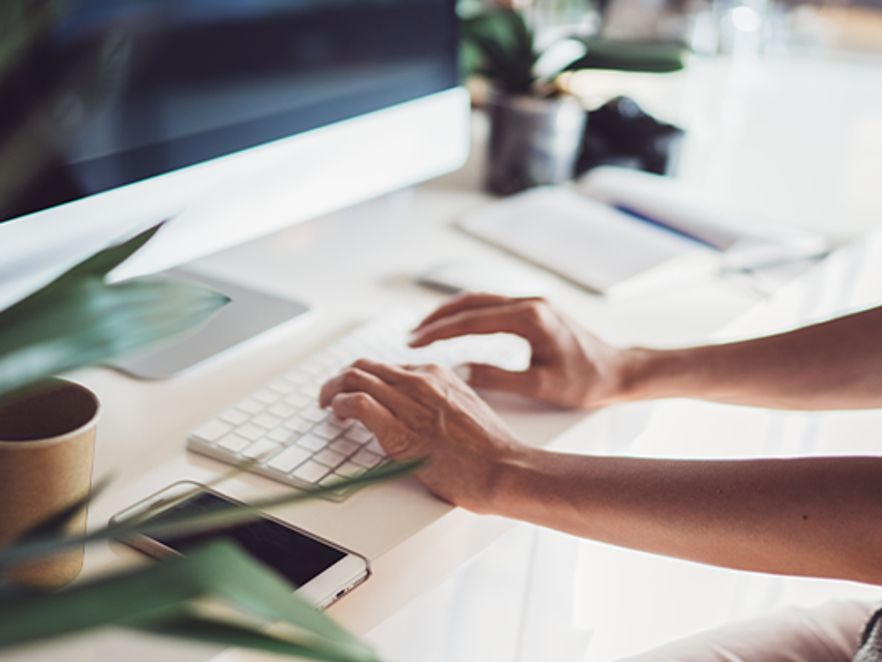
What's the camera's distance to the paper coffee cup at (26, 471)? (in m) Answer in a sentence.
The paper coffee cup at (26, 471) appears at a camera distance of 0.608 m.
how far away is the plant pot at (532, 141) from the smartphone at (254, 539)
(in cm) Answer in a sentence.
A string stretched from the smartphone at (254, 539) to the plant pot at (532, 141) would measure 69.9 cm.
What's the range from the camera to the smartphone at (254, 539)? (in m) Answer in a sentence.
Measured from the camera, the smartphone at (254, 539) is 0.684 m away.
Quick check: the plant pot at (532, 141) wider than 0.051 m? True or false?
true
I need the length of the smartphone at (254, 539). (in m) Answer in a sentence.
The actual length of the smartphone at (254, 539) is close to 0.137 m.
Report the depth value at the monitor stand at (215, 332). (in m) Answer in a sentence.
Looking through the camera, the monitor stand at (215, 332) is about 0.920 m away.
